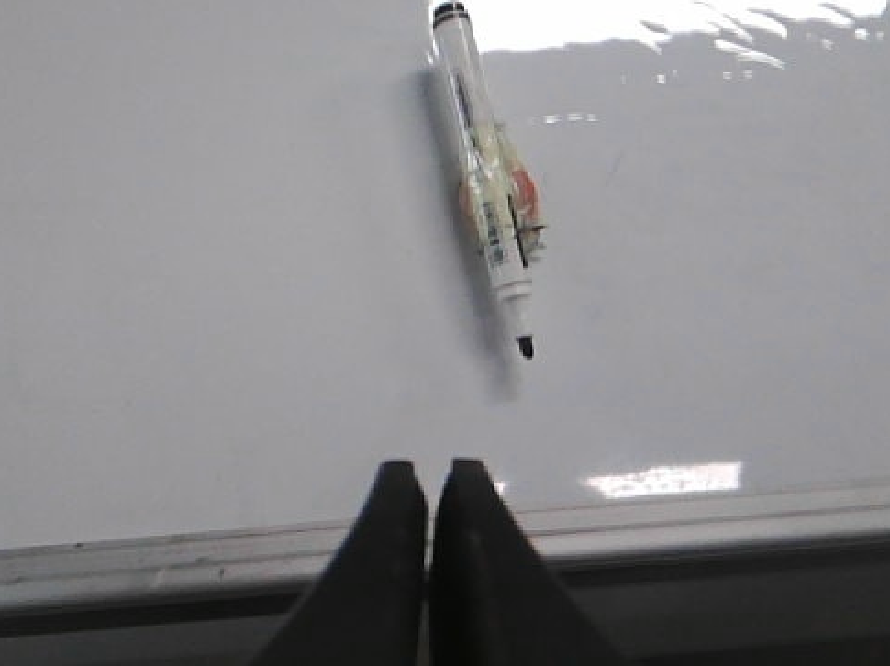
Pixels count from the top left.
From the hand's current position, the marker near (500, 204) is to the right.
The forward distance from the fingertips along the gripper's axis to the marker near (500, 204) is 0.214 m.
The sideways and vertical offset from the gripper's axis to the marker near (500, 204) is 0.028 m right and 0.021 m down.
